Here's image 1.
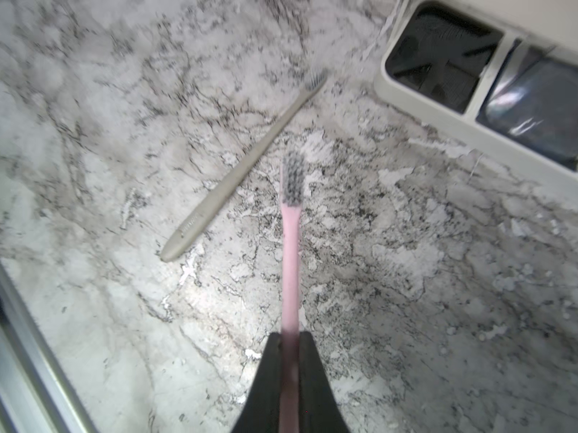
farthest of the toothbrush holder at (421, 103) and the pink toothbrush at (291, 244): The toothbrush holder
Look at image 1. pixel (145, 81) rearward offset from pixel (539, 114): 5.6 cm
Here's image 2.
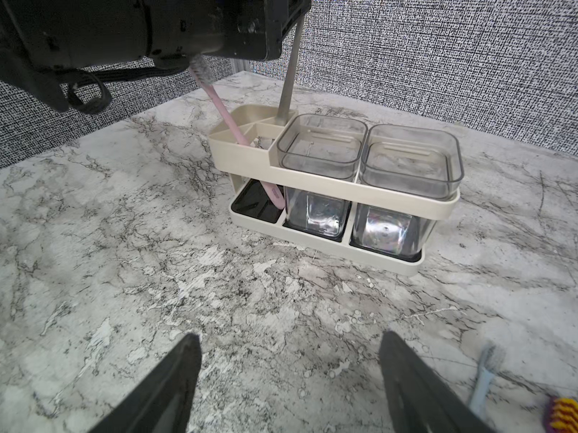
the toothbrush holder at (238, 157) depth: 23.0 cm
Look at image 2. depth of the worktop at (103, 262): 28.3 cm
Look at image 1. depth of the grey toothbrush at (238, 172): 18.6 cm
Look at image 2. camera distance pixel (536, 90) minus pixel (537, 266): 12.2 cm
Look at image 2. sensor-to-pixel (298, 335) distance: 22.0 cm
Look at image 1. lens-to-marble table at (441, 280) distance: 16.8 cm
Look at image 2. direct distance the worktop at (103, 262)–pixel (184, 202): 11.6 cm
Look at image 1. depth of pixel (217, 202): 18.4 cm
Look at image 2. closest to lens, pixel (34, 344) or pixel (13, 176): Pixel (34, 344)
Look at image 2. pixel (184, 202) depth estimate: 35.0 cm
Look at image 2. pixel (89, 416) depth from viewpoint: 18.8 cm
